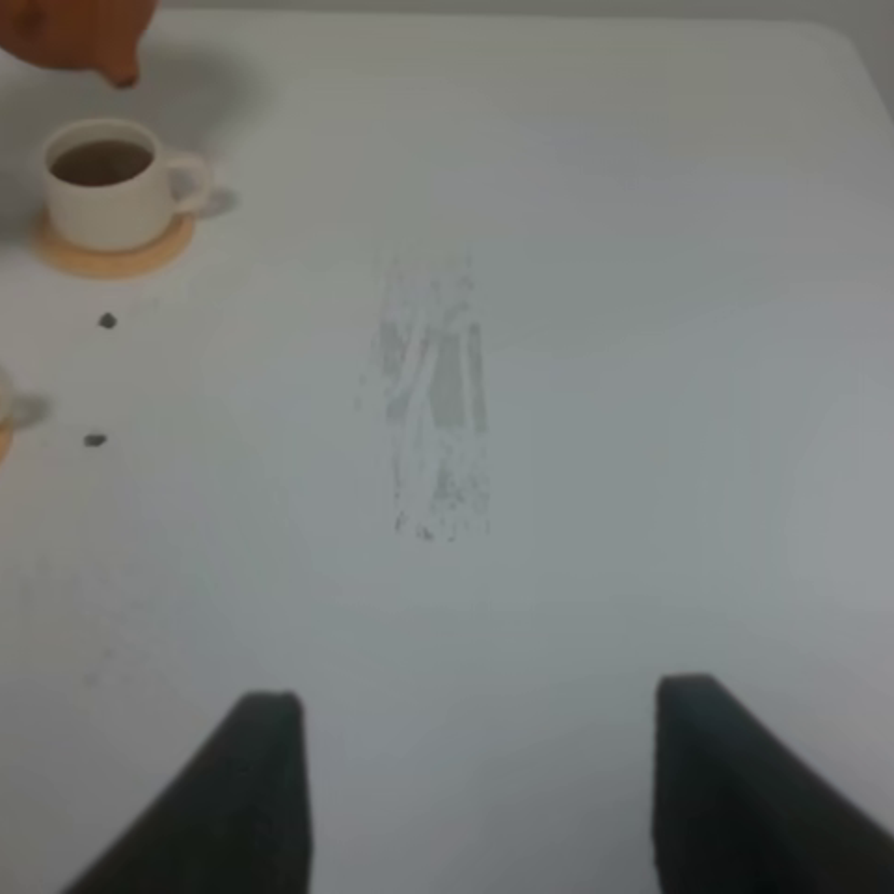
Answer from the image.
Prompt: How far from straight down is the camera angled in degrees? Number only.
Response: 41

